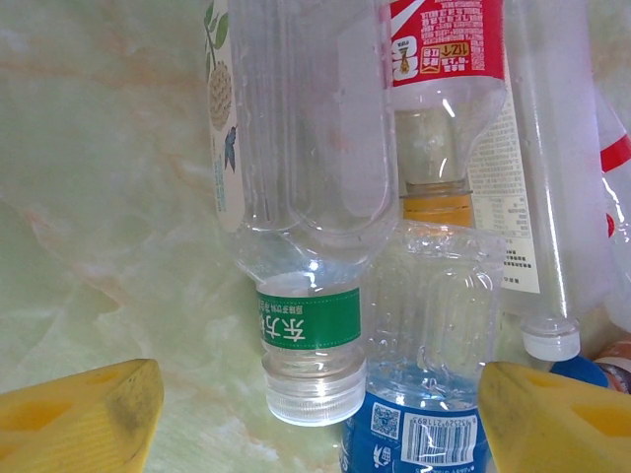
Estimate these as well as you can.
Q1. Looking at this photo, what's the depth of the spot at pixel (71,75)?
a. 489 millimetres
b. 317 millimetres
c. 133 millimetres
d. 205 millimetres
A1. c

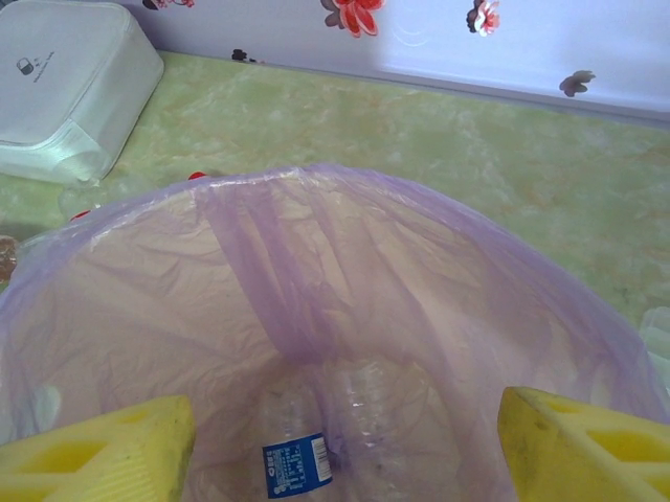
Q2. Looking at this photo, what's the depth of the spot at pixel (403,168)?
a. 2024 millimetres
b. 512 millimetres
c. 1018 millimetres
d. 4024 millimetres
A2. b

